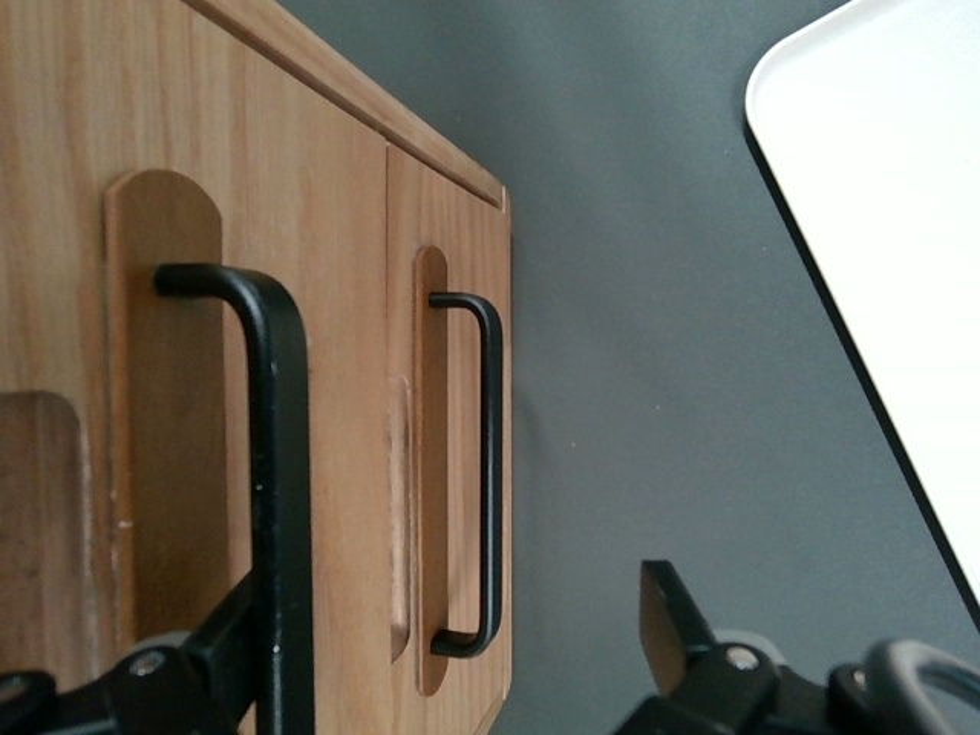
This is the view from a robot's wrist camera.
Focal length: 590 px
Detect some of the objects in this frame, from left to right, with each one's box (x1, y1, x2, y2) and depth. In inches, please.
- wooden cabinet: [0, 0, 510, 735], 4.9 in
- white tray: [746, 0, 980, 611], 12.7 in

